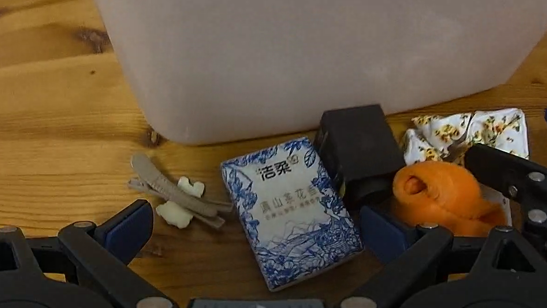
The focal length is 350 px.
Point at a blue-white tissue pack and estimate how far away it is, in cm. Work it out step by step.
Location: (289, 208)
Edges: (243, 230), (337, 191)
Size in the image = sqrt((337 - 243)^2 + (230 - 191)^2) = 102 px
True size ≈ 4.6 cm
Distance = focal length * true size / size in the image = 350 * 4.6 / 102 = 15.8 cm
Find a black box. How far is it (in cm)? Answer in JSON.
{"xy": [358, 148], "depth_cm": 15.9}
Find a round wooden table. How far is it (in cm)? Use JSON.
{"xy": [24, 97], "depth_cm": 20.7}
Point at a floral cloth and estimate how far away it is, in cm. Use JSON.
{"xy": [471, 133], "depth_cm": 16.2}
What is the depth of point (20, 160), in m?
0.179
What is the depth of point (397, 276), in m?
0.070
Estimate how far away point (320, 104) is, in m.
0.169
